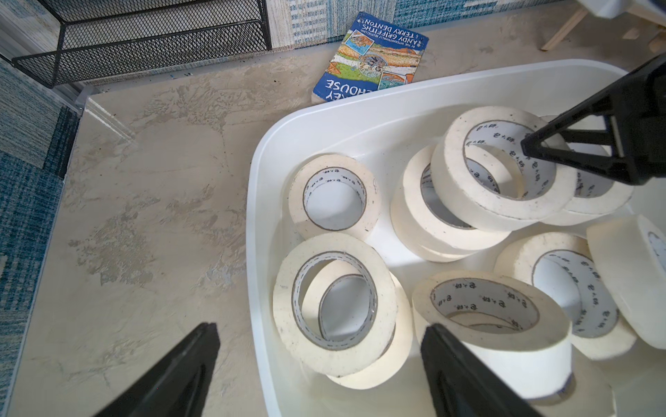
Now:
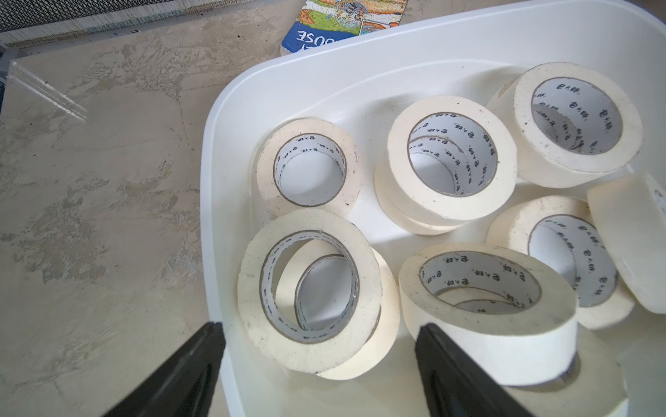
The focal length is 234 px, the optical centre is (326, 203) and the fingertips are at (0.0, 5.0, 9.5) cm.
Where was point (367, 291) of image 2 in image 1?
[384, 308]
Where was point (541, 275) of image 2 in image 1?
[541, 303]
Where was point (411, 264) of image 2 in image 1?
[424, 287]
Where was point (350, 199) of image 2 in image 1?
[369, 225]
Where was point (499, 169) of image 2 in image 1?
[502, 206]
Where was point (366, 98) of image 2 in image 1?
[384, 138]
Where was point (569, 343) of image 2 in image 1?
[564, 364]
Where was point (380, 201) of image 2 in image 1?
[396, 229]
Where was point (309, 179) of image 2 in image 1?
[333, 206]
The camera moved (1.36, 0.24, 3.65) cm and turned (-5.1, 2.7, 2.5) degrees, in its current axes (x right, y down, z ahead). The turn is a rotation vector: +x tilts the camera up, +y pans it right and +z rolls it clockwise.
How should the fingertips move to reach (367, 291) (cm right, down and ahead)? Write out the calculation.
Match in image 1: (384, 308)
Lens distortion: small, but non-square pixels can throw off triangulation
Depth by eye ≈ 18.1 cm
Right of the camera ≈ 3.2 cm
Down from the camera ≈ 6.4 cm
From the fingertips = (right, down, depth) − fingertips = (3.2, 6.4, 18.1) − (0.0, 5.0, 9.5) = (3.2, 1.4, 8.6) cm
Between the fingers? no
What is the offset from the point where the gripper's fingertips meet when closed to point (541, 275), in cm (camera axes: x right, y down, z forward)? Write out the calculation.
Match in image 1: (541, 303)
Lens distortion: small
With the camera's turn undone = (541, 303) rotated by (5.1, -2.7, -2.5) degrees = (519, 267)
Parallax in x = 519 − 541 = -22 px
Pixels from centre = 519 − 326 = 193 px
Depth = (focal length × move right − pixels from centre × move ahead) / parallax = (234 × 1.36 − 193 × 3.65) / (-22) = (318.24 − 704.45) / (-22) = -386.21 / (-22) = 17.6 cm
Right of the camera ≈ 16.3 cm
Down from the camera ≈ 5.1 cm
From the fingertips = (right, down, depth) − fingertips = (16.3, 5.1, 17.6) − (0.0, 5.0, 9.5) = (16.3, 0.1, 8.1) cm
Between the fingers? no
